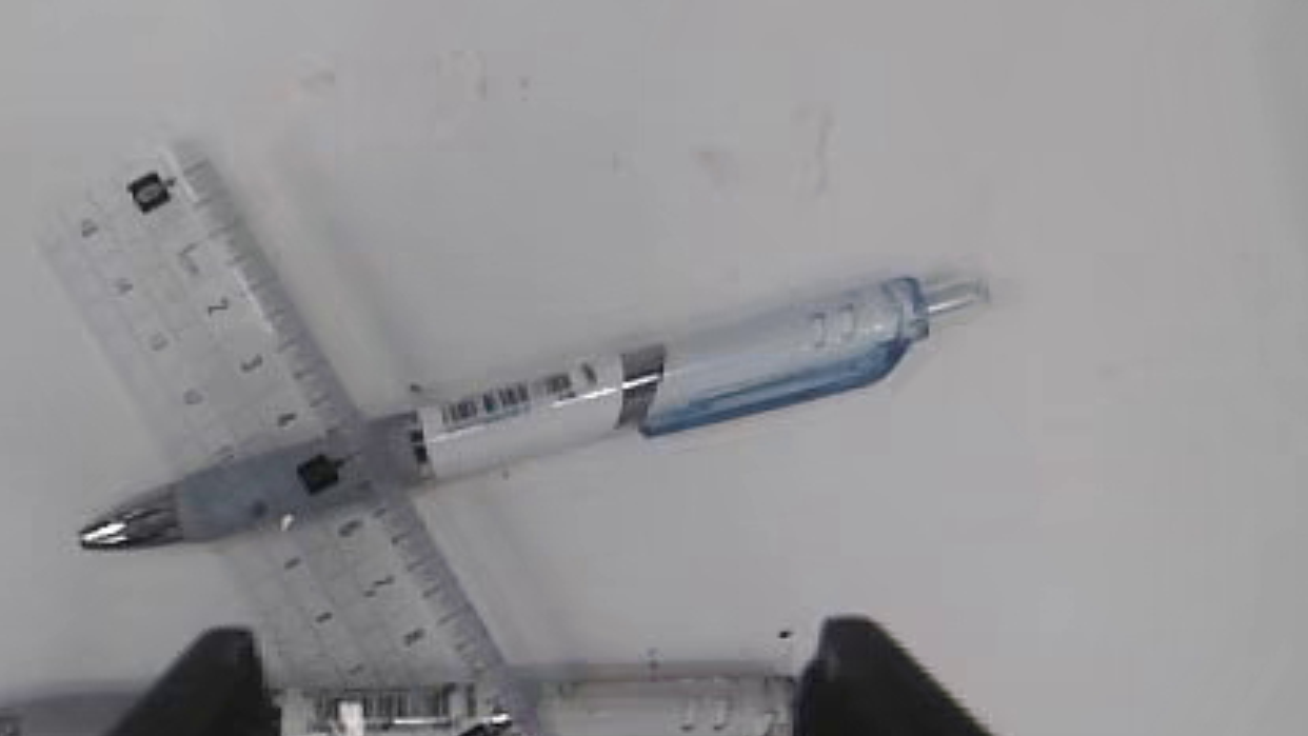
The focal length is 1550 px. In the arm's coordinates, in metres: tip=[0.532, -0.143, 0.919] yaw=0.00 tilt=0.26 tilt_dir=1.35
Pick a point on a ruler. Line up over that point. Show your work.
Ruler: at (162, 263)
Going straight down, the gripper lands at: (465, 358)
Gap right in the picture ~ -0.047 m
Gap up in the picture ~ 0.017 m
Picture right, in the arm's axes = (cos(yaw), sin(yaw)) = (cos(0.00), sin(0.00)) = (1.000, 0.000)
Picture up, in the arm's axes = (-sin(yaw), cos(yaw)) = (0.000, 1.000)
Move = gap right * picture right + gap up * picture up = -0.047 * (1.000, 0.000) + 0.017 * (0.000, 1.000) = (-0.047, 0.017) m
Goal = tip + move = (0.532, -0.143) + (-0.047, 0.017) = (0.485, -0.126) m
Distance to move = sqrt((-0.047)**2 + 0.017**2) = 0.050 m
Lined up before the move (within 0.02 m)? 0.050 >= 0.02, so no
